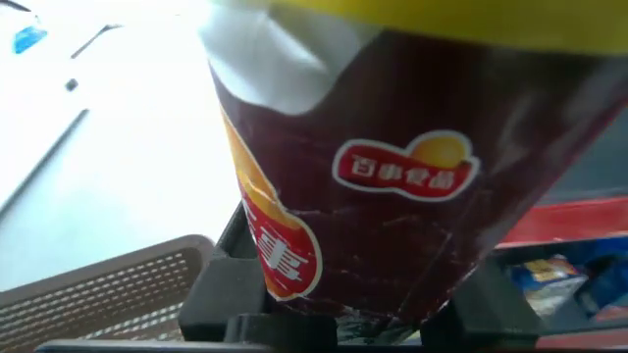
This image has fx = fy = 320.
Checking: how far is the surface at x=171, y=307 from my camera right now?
~412 millimetres.
